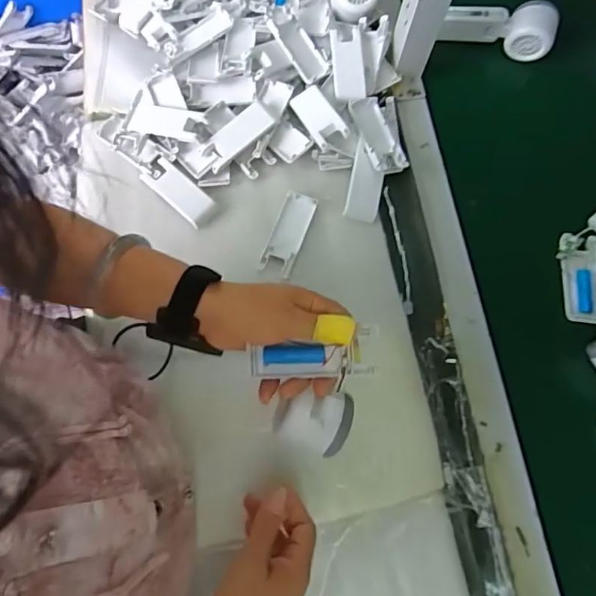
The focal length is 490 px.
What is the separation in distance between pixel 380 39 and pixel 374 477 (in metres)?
0.517

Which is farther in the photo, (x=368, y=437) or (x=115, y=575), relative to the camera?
(x=368, y=437)

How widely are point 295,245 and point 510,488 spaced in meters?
0.335

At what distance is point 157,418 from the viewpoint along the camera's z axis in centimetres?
44.5

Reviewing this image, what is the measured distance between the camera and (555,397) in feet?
2.002

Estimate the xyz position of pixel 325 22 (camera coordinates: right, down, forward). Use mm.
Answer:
(36, -363, 604)

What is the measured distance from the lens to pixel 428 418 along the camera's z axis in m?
0.534

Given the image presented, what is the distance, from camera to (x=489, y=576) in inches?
19.89

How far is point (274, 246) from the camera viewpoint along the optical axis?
565mm

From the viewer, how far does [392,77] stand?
0.605 m

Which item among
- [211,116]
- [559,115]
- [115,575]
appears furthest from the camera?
[559,115]

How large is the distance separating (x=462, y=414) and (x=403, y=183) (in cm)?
26.9

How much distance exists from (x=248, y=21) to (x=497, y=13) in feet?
1.088

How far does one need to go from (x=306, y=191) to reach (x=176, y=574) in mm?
413

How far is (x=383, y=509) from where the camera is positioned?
512 mm

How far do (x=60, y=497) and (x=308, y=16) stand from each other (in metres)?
0.603

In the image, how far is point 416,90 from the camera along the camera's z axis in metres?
0.632

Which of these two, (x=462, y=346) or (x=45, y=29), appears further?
(x=45, y=29)

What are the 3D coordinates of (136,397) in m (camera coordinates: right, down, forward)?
(-0.145, 0.087, 0.436)

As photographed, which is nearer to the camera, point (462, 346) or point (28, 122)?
point (462, 346)

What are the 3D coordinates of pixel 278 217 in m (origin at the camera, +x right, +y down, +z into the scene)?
(-0.024, -0.099, 0.580)

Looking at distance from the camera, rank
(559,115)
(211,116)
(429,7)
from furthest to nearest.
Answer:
(559,115) > (211,116) > (429,7)

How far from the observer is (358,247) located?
0.572 m
